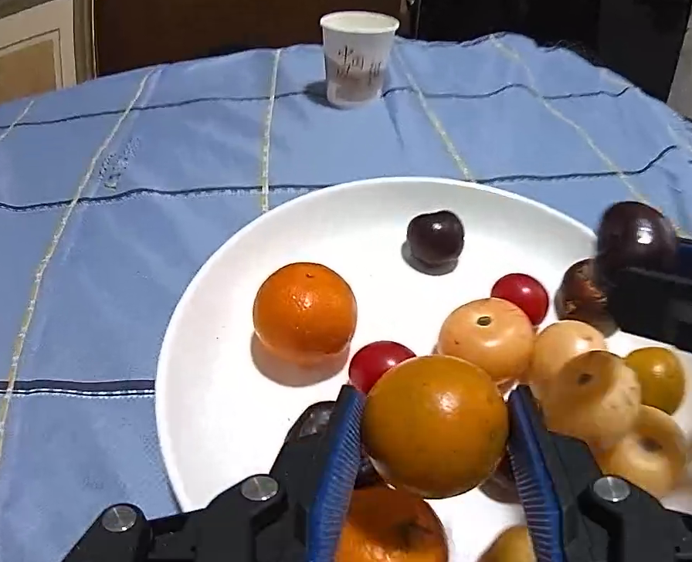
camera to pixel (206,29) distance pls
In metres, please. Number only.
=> 1.080
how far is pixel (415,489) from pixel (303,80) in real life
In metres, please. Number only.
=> 0.459
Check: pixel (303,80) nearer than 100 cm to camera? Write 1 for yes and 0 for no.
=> 1
